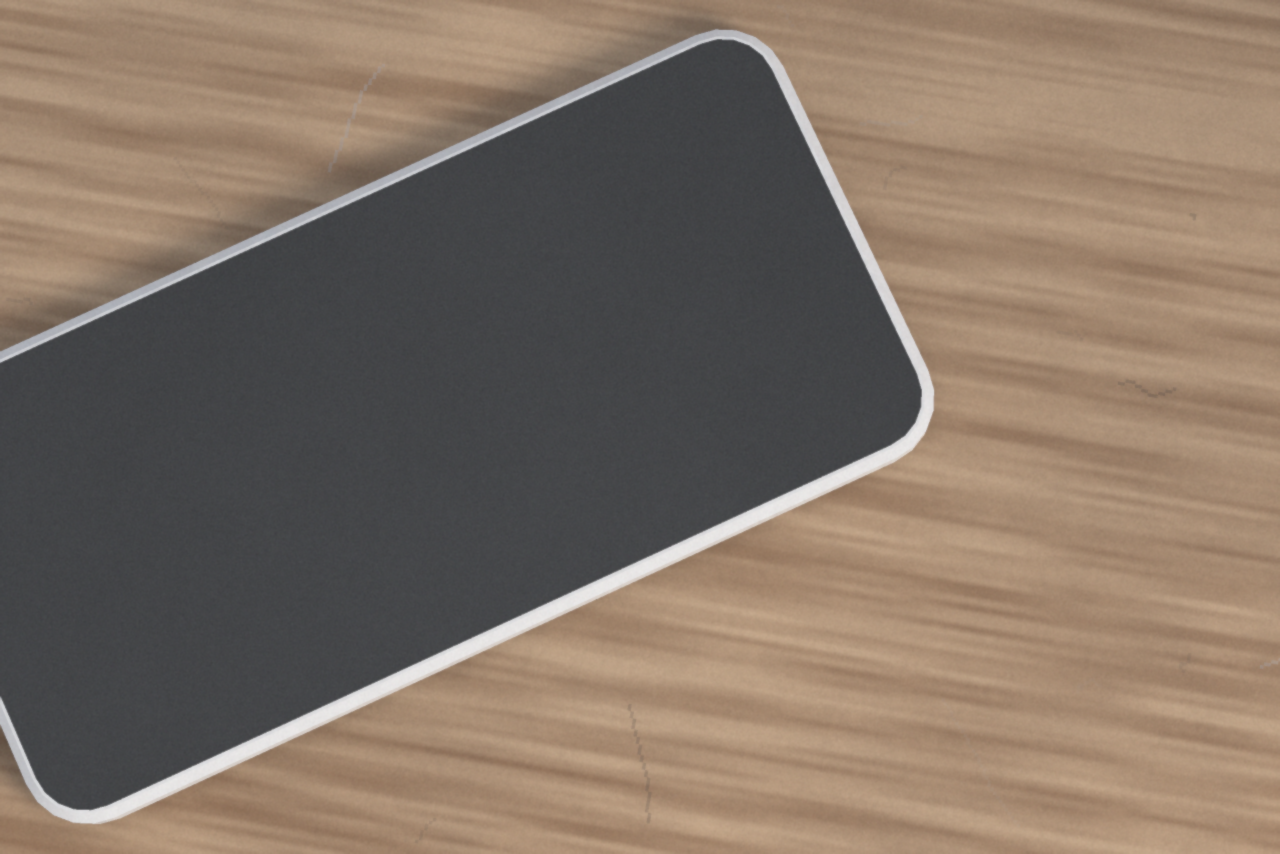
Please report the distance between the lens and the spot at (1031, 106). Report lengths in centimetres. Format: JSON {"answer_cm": 58.0}
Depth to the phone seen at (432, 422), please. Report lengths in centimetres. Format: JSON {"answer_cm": 56.7}
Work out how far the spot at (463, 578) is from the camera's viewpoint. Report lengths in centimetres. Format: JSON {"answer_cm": 56.4}
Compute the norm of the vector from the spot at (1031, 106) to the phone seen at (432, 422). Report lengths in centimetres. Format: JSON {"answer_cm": 11.0}
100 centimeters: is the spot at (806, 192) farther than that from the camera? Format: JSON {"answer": false}
